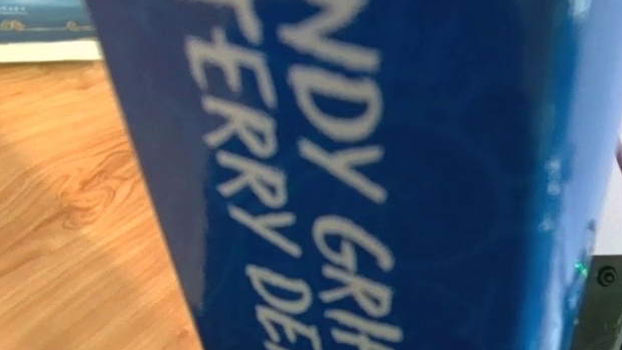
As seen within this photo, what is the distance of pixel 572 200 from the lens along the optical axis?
4.8 centimetres

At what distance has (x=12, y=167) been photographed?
1.380ft

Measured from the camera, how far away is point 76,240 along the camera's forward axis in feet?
1.39

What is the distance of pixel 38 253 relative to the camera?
40.3 cm

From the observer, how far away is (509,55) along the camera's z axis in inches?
1.61

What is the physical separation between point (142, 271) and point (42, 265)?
62 millimetres

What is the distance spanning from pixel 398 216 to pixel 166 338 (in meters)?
0.40

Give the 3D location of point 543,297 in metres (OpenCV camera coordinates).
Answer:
(0.019, 0.010, 0.050)

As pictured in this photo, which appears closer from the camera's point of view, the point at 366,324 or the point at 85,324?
the point at 366,324

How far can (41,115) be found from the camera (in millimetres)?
452

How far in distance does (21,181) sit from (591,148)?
1.372 feet

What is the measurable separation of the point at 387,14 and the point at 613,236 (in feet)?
2.51

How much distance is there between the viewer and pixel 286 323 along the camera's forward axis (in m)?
0.06

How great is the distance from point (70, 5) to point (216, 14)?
452 mm

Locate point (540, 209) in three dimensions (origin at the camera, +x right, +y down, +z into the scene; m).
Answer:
(0.017, 0.002, 0.046)

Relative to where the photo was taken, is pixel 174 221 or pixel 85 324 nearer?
pixel 174 221

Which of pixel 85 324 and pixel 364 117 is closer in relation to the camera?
pixel 364 117

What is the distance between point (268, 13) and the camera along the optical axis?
0.05m

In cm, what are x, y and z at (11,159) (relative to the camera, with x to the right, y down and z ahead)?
(-17.6, -0.8, 42.2)

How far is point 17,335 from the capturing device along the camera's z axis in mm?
372

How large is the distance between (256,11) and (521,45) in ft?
0.06
